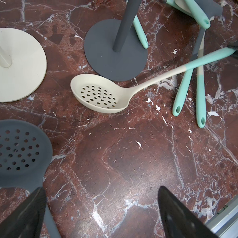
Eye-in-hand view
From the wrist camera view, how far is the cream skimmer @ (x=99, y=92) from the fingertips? 6.7 in
